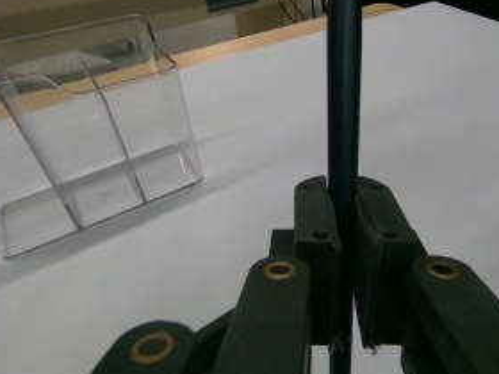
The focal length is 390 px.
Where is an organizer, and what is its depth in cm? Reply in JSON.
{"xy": [59, 139], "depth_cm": 20.3}
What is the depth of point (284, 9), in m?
1.591
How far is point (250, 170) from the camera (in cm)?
28.3
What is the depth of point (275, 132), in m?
0.320
